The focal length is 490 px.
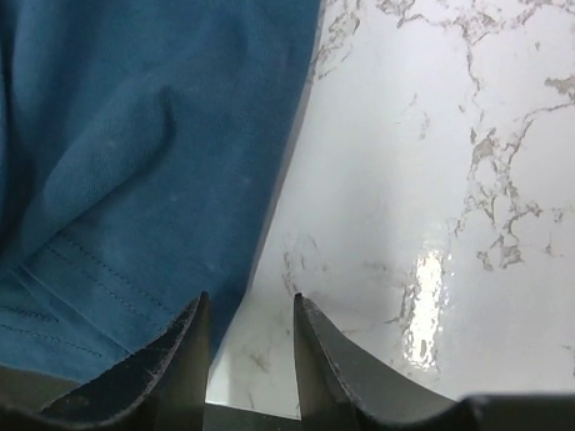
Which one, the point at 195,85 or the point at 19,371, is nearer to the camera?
the point at 195,85

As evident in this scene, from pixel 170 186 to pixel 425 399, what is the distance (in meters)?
0.106

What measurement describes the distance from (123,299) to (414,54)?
0.395ft

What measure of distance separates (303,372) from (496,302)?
0.066m

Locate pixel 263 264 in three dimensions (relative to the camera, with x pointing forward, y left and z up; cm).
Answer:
(15.8, 0.8, -1.6)

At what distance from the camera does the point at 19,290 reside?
0.521 ft

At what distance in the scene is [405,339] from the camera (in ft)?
0.497

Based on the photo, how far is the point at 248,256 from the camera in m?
0.156

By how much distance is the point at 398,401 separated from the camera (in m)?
0.073

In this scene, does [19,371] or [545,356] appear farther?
[19,371]

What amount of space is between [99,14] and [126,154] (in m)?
0.050

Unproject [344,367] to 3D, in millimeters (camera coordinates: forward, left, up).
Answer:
(90, -10, -28)

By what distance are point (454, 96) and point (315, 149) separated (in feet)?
0.146

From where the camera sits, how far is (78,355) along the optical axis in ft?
0.515

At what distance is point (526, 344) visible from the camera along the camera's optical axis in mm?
147

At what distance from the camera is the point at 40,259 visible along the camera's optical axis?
156 millimetres

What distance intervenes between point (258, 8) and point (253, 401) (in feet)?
0.411

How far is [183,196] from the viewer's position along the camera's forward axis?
0.155m

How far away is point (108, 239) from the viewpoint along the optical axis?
157mm

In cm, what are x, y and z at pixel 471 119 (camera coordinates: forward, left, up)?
(15.2, -5.5, 2.9)
